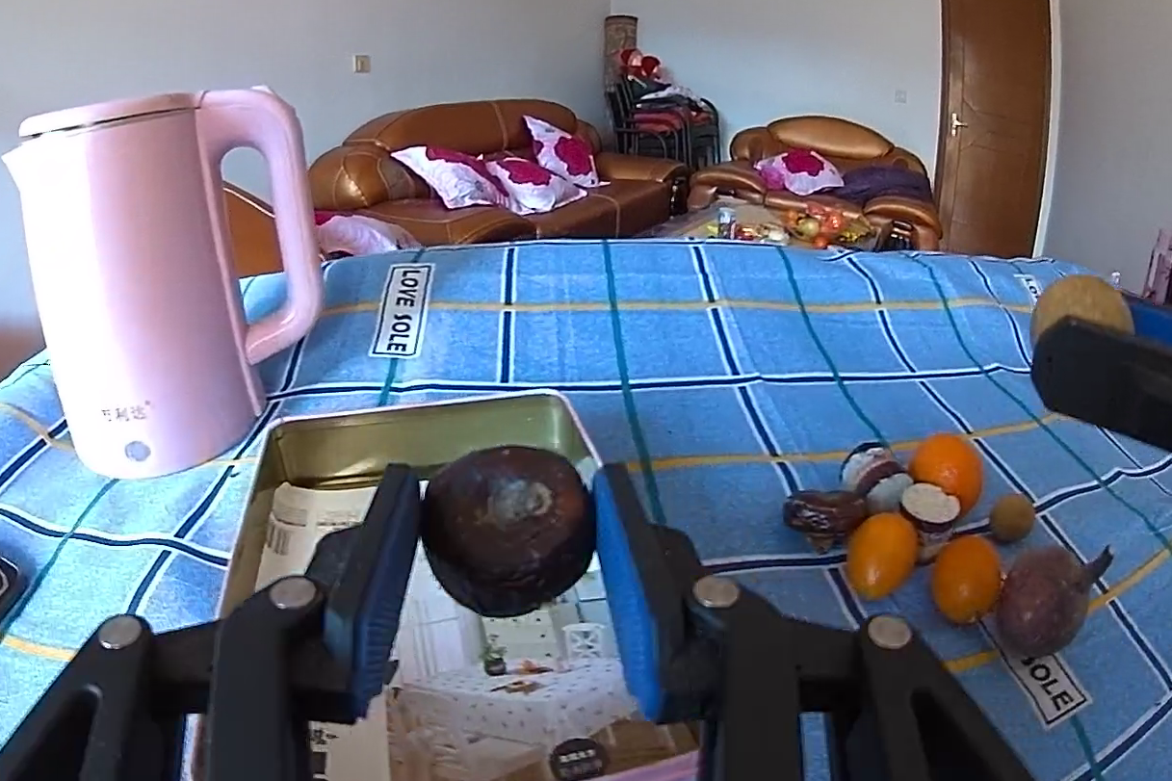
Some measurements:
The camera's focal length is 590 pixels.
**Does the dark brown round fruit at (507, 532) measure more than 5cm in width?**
No.

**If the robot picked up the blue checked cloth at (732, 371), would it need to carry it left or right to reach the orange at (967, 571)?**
right

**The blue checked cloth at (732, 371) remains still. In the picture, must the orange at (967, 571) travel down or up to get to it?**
up

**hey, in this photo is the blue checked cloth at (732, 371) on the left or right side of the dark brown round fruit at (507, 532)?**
right

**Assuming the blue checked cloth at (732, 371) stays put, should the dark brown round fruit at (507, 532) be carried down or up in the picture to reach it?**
up

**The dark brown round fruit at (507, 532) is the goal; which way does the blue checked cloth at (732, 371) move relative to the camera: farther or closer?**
closer

